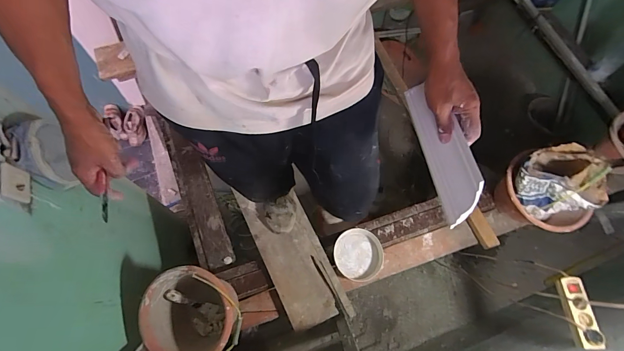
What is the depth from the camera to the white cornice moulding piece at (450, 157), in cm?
56.3
